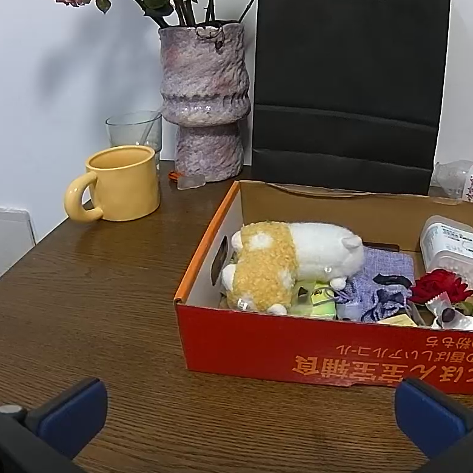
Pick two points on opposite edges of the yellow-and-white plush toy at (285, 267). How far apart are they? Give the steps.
True size ≈ 12.3 cm
Endpoints: (224, 267), (359, 269)
Size in the image = √((359 - 224)² + (269 - 267)²) = 135 px
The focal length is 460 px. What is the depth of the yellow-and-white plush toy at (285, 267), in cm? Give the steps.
Depth = focal length × true size / size in the image = 460 × 12.3 / 135 = 41.9 cm
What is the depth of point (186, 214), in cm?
60.2
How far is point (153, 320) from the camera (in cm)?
41.7
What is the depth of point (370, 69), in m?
0.534
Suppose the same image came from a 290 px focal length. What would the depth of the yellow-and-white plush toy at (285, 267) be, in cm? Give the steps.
Depth = focal length × true size / size in the image = 290 × 12.3 / 135 = 26.4 cm
